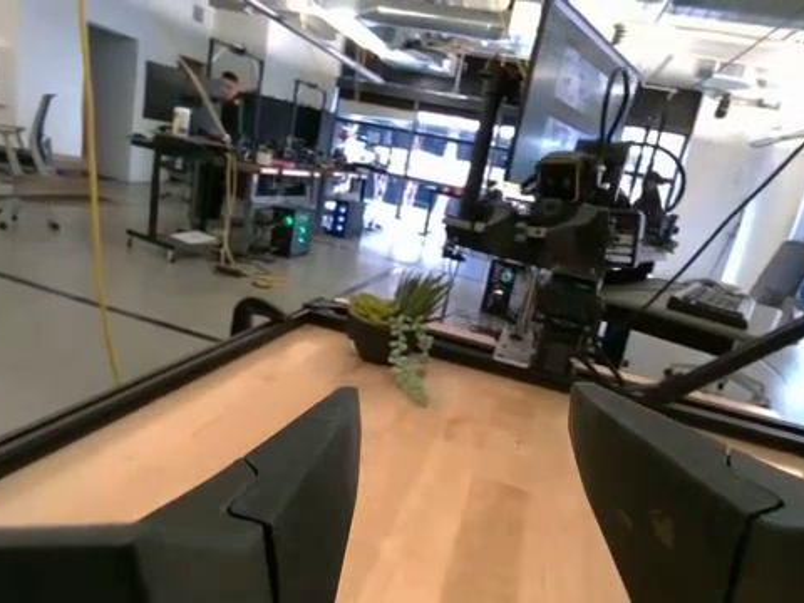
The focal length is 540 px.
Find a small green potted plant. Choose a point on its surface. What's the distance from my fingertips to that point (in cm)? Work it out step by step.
Where the fingertips would meet: pixel (461, 402), depth ≈ 11.0 cm
Small green potted plant: pixel (391, 335), depth ≈ 67.7 cm
Ahead = object depth - fingertip depth = 67.7 - 11.0 = 56.7 cm
Right of the fingertips ≈ -3.5 cm
Down from the fingertips ≈ 1.6 cm
Distance = sqrt(ahead^2 + right^2 + down^2) = sqrt(56.7^2 + (-3.5)^2 + 1.6^2) = 56.8 cm
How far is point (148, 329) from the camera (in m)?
2.82
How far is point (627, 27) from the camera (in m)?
4.88
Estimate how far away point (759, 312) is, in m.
1.24
